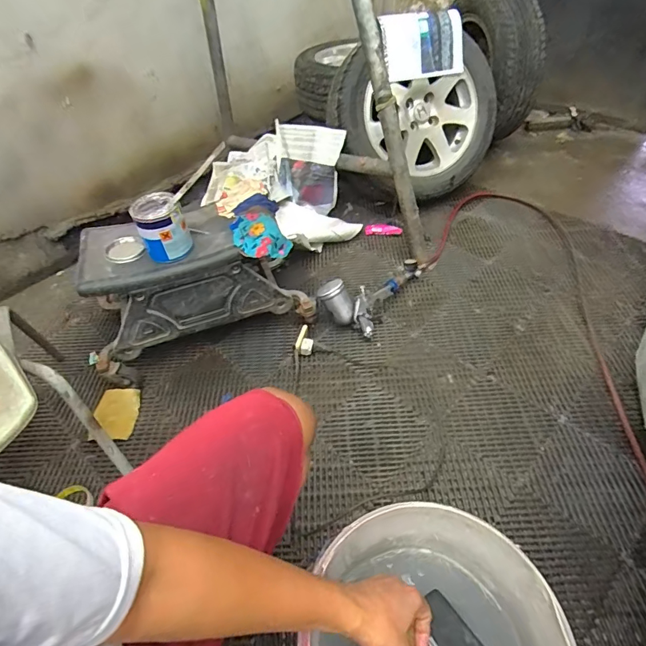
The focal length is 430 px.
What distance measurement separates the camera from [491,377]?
3.502ft

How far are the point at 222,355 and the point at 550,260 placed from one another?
40.73 inches

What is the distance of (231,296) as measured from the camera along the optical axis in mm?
1065

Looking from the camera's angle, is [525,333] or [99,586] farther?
[525,333]

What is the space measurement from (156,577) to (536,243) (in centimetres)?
141.3

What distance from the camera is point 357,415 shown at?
1033 mm

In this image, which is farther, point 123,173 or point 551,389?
point 123,173

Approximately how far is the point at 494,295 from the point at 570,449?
18.91 inches

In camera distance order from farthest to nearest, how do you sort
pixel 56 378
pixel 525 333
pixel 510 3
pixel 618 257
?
1. pixel 510 3
2. pixel 618 257
3. pixel 525 333
4. pixel 56 378

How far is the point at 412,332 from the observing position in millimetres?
1182

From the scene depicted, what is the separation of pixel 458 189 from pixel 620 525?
1.19 meters

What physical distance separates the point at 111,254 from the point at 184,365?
1.117 feet

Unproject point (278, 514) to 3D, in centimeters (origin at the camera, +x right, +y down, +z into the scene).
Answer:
(-5.8, 25.1, 56.4)

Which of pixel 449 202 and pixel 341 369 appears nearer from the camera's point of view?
pixel 341 369

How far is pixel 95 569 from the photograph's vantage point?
296 mm

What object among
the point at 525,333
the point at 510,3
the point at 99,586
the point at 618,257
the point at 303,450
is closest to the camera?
the point at 99,586

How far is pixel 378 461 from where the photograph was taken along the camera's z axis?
946mm

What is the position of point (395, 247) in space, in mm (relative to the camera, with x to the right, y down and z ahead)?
(247, -257, 1449)

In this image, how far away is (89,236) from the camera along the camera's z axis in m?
1.02

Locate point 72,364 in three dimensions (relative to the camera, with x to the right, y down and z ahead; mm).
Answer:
(-698, 115, 1187)

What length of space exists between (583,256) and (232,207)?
106.8 cm

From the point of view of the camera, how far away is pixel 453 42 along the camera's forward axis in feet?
4.37

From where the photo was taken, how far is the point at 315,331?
3.950ft
